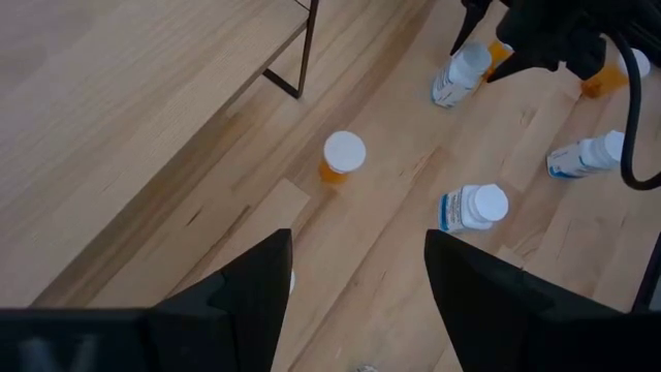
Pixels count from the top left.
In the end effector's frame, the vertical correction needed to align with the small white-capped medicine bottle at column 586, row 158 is 2.0 in down.
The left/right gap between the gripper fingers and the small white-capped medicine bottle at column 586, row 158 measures 12.0 in to the right.
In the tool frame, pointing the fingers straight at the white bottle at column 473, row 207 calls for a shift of 5.4 in to the right and 3.3 in down.
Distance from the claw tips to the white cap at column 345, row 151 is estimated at 9.9 in.
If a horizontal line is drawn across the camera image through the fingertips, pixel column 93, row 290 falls below it.
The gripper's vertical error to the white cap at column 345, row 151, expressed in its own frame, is 1.1 in down.
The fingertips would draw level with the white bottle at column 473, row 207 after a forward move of 9.0 in.
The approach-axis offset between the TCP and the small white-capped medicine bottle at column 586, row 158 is 12.0 in.
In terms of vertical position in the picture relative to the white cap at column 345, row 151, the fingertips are further down.
